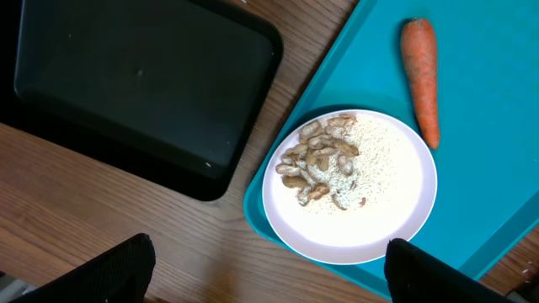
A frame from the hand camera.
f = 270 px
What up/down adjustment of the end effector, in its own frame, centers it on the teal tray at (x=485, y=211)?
The gripper's vertical error to the teal tray at (x=485, y=211), expressed in its own frame, is 130 millimetres down.
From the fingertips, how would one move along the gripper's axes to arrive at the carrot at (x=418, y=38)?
130 millimetres right, 57 millimetres up and 187 millimetres forward in the hand's frame.
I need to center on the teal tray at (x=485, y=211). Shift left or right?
My answer: right.
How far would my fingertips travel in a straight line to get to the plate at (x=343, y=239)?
Looks like 263 millimetres.
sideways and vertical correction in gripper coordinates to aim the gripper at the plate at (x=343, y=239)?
The alignment correction needed for the plate at (x=343, y=239) in the tool frame is 89 millimetres right and 169 millimetres down.
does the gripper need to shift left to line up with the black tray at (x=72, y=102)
Yes.
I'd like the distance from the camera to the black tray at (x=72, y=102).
297 millimetres.
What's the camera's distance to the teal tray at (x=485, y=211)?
Looks like 317 millimetres.
